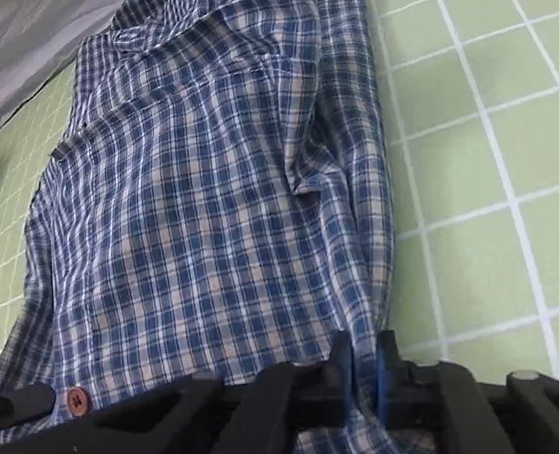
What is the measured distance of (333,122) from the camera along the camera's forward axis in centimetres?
21.1

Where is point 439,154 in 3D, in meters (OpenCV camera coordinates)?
(0.069, -0.032, 0.190)

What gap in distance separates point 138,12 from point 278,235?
35.5cm

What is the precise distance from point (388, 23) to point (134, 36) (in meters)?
0.226

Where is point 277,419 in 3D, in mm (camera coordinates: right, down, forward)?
(-1, 32, 72)

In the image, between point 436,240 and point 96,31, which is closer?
point 436,240

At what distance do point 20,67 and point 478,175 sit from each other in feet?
2.219

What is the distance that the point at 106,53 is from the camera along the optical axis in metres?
0.390

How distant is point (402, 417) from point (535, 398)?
0.028m

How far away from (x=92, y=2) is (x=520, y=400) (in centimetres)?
62.3

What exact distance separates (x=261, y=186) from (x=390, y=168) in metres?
0.062

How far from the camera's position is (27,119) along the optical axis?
0.575 m

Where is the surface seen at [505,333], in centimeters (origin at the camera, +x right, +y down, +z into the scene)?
(7.9, 3.9, 14.7)

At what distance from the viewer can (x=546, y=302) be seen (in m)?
0.142

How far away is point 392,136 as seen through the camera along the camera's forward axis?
209 millimetres

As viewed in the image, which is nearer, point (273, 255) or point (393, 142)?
point (273, 255)

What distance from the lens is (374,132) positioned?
20.1cm

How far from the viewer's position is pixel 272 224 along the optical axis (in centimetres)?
17.6

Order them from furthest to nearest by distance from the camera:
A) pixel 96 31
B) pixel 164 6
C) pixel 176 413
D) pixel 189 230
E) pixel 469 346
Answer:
pixel 96 31, pixel 164 6, pixel 189 230, pixel 469 346, pixel 176 413

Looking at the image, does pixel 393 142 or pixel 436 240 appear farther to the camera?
pixel 393 142

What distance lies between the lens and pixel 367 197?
177 millimetres

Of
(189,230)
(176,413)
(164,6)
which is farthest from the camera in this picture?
(164,6)

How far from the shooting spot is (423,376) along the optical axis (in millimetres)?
92
